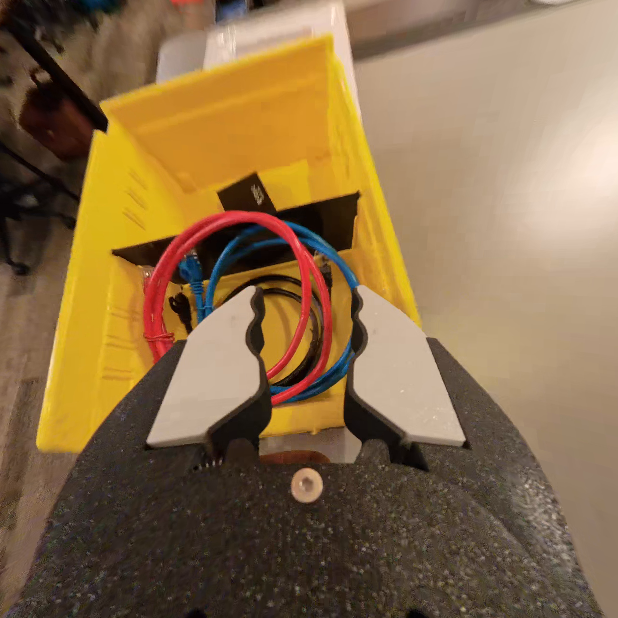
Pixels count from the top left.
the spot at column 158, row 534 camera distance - 43 mm
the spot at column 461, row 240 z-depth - 244 mm
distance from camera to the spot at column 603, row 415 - 185 mm
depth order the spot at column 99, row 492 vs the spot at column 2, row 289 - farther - the spot at column 2, row 289
